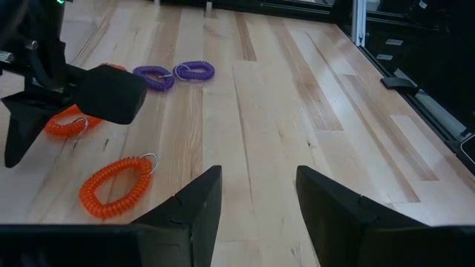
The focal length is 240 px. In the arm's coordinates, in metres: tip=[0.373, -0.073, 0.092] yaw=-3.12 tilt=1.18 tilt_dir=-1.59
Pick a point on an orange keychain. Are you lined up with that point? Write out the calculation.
Orange keychain: at (101, 211)
Where the gripper would land if lowered vertically: (237, 265)
Offset right in the image ≈ -0.109 m
Offset up in the image ≈ 0.030 m
Image right, in the arm's axes = (cos(yaw), sin(yaw)) = (cos(-3.12), sin(-3.12)) = (-1.000, -0.022)
Image up, in the arm's axes = (-sin(yaw), cos(yaw)) = (0.022, -1.000)
Move = offset right × image right + offset up × image up = -0.109 × (-1.000, -0.022) + 0.030 × (0.022, -1.000) = (0.110, -0.028) m
New position = tip + move = (0.373, -0.073) + (0.110, -0.028) = (0.483, -0.101) m
Distance to move = √(0.110² + (-0.028)²) = 0.114 m
Lined up (within 0.02 m)? 0.114 ≥ 0.02, so no
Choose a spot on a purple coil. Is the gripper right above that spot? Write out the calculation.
Purple coil: at (157, 70)
Where the gripper would land if lowered vertically: (237, 265)
Offset right in the image ≈ -0.115 m
Offset up in the image ≈ 0.233 m
Image right, in the arm's axes = (cos(yaw), sin(yaw)) = (cos(-3.12), sin(-3.12)) = (-1.000, -0.022)
Image up, in the arm's axes = (-sin(yaw), cos(yaw)) = (0.022, -1.000)
Move = offset right × image right + offset up × image up = -0.115 × (-1.000, -0.022) + 0.233 × (0.022, -1.000) = (0.120, -0.230) m
New position = tip + move = (0.373, -0.073) + (0.120, -0.230) = (0.493, -0.303) m
Distance to move = √(0.120² + (-0.230)²) = 0.259 m
Lined up (within 0.02 m)? 0.259 ≥ 0.02, so no
